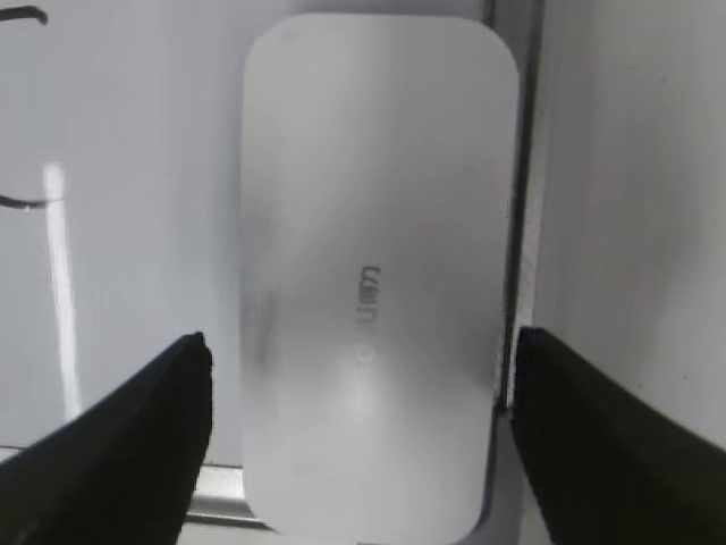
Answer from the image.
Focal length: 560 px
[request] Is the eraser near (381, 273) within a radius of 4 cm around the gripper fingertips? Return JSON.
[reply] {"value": true}
